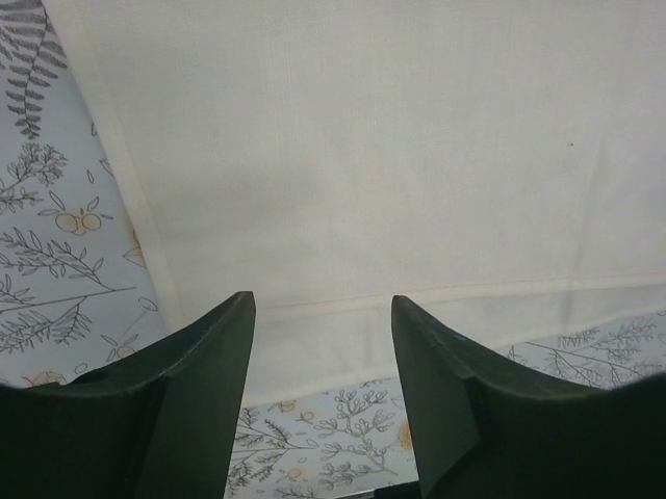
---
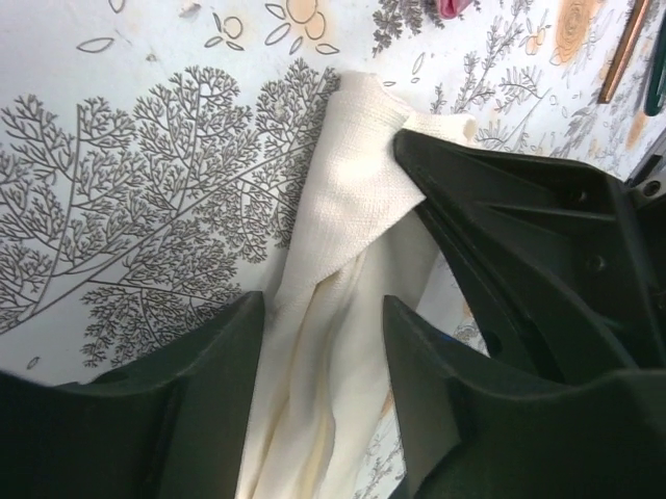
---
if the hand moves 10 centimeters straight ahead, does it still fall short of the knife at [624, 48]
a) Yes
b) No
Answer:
a
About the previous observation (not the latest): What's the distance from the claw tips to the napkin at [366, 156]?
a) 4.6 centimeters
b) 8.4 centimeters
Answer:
b
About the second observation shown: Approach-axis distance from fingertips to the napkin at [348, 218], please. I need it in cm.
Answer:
1.6 centimeters.
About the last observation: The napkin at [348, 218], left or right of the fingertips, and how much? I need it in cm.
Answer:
Right by 0.9 centimeters.
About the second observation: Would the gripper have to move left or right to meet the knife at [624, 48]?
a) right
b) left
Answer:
a
